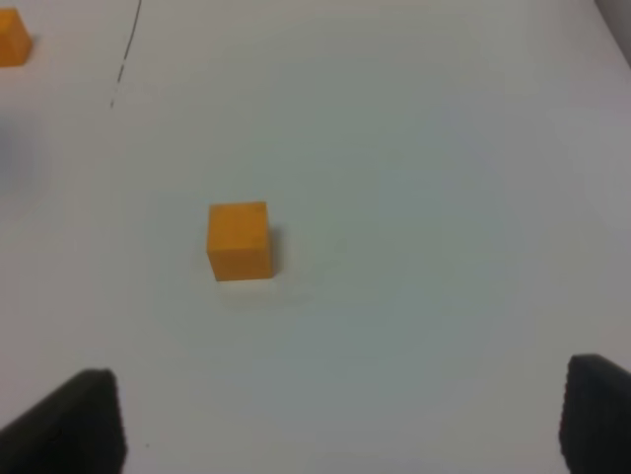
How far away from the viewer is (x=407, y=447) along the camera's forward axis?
33.4cm

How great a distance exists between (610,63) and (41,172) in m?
0.50

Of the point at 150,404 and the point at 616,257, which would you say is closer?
the point at 150,404

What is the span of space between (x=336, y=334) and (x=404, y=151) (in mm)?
176

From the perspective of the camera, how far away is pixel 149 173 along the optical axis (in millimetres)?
475

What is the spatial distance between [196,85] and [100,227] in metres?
0.17

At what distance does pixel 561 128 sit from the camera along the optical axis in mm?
490

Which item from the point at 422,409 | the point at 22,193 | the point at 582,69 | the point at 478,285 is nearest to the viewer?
the point at 422,409

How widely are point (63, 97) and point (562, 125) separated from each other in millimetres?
432

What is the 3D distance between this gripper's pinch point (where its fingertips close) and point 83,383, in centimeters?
4.8

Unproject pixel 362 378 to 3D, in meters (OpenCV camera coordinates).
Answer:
(0.030, 0.083, 0.360)

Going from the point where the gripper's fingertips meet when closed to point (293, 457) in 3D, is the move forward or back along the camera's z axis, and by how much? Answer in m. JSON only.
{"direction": "forward", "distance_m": 0.213}

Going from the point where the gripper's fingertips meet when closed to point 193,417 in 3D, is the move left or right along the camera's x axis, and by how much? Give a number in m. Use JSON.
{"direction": "left", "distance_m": 0.074}

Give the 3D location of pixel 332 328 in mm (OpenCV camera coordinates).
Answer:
(12, 56, 382)

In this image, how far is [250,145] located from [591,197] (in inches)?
10.46

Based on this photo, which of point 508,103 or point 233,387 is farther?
point 508,103

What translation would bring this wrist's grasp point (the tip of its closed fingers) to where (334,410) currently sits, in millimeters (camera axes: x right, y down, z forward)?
(8, 68, 229)

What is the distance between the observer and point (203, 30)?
597mm

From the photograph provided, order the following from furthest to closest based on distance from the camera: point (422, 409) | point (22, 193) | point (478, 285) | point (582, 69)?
1. point (582, 69)
2. point (22, 193)
3. point (478, 285)
4. point (422, 409)

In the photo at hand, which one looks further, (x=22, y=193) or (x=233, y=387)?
(x=22, y=193)

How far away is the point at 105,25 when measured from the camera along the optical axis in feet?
1.99

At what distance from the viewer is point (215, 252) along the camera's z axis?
1.236 ft

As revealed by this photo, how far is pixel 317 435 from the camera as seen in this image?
13.37 inches

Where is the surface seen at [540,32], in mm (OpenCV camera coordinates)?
(218, -200, 576)

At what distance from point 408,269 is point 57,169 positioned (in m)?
0.29

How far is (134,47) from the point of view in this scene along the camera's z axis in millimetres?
582

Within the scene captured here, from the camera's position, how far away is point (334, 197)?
453 mm
